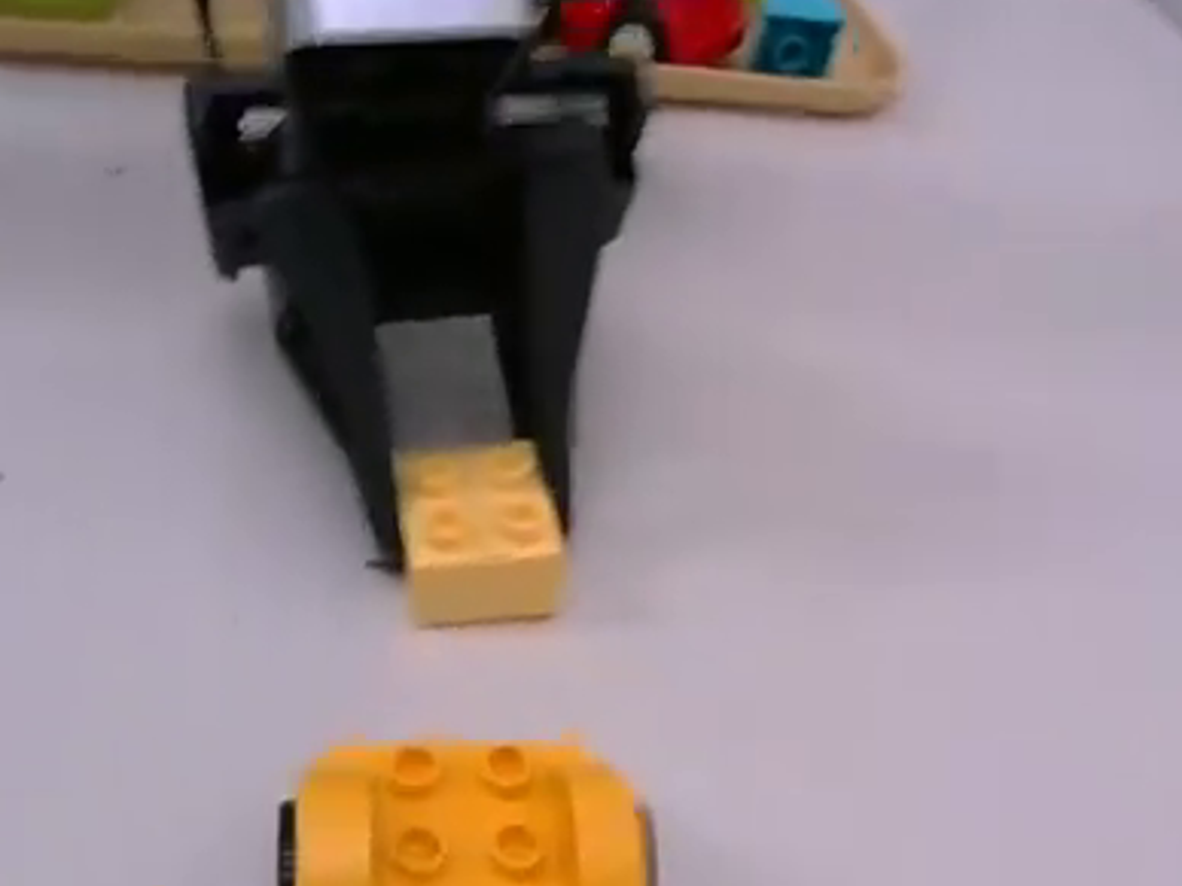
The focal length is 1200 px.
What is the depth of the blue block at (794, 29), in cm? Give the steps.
Physical size: about 2.9 cm
Edge pixels: (762, 24), (837, 37)
Size in pixels = sqrt((837 - 762)^2 + (37 - 24)^2) = 76 px
Distance = focal length * physical size / size in pixels = 1200 * 2.9 / 76 = 45.8 cm
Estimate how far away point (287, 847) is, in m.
0.192
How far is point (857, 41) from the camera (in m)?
0.499
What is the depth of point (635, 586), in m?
0.273
